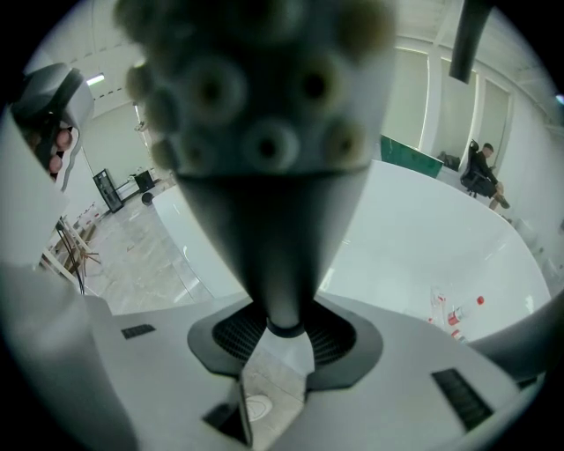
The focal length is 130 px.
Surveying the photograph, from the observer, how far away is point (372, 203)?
0.631 meters

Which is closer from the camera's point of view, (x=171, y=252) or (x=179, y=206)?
(x=179, y=206)

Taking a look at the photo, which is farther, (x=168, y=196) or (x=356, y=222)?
(x=356, y=222)

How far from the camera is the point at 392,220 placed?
23.55 inches

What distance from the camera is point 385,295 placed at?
1.784 ft

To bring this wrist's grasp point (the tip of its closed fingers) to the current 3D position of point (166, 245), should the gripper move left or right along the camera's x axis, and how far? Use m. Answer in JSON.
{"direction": "left", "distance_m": 1.141}

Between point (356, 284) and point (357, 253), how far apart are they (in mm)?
198

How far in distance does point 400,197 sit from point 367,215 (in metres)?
0.201

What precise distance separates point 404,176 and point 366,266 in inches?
20.46

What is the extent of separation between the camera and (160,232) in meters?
1.191

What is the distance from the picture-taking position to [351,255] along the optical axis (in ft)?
2.417

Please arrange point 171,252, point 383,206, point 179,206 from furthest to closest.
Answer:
point 171,252 → point 383,206 → point 179,206

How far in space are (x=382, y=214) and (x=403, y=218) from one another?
0.117 meters

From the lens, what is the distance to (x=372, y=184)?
0.596m

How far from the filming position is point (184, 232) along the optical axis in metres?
0.280

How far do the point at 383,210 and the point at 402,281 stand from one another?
0.425 meters

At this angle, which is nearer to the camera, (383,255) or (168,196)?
(168,196)

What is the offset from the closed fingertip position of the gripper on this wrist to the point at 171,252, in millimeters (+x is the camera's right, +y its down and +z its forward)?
(-1014, 193, 878)

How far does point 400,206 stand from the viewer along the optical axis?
54.7cm

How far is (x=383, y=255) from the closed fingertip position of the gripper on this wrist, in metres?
0.857

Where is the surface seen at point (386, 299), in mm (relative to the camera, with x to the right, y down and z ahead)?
(524, 378, 530)

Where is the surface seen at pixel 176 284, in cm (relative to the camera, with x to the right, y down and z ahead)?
(-77.8, 42.7, 76.5)

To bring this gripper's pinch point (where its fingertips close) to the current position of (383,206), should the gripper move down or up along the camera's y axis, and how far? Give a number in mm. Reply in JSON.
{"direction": "up", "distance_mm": 151}

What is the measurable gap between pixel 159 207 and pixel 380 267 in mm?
1062

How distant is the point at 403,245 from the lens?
23.66 inches

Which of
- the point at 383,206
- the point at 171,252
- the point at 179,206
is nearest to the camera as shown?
the point at 179,206

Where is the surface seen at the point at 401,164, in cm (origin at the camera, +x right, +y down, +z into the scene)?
(202.7, -105.5, 173.4)
